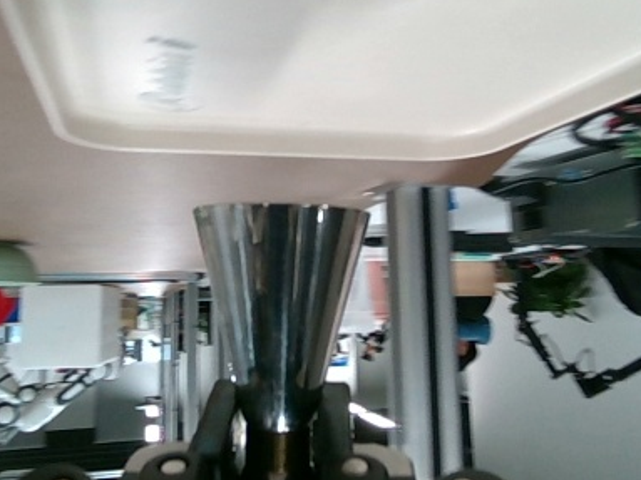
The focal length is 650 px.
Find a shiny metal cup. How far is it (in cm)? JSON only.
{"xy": [278, 258], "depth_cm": 13.2}
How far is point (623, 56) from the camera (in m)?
0.246
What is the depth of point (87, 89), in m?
0.268
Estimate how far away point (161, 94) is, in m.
0.276
